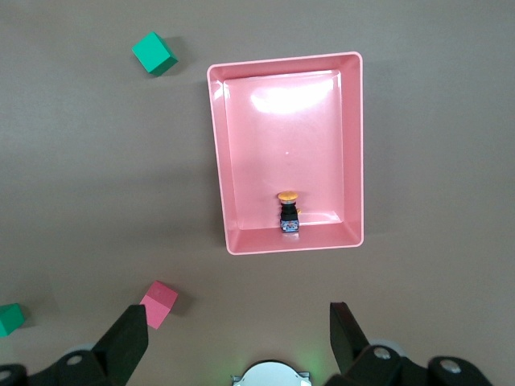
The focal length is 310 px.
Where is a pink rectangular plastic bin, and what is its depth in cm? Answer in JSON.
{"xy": [288, 114], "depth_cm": 58.8}
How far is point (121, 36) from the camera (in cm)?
56.6
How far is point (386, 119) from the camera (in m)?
0.585
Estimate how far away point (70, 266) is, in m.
0.685
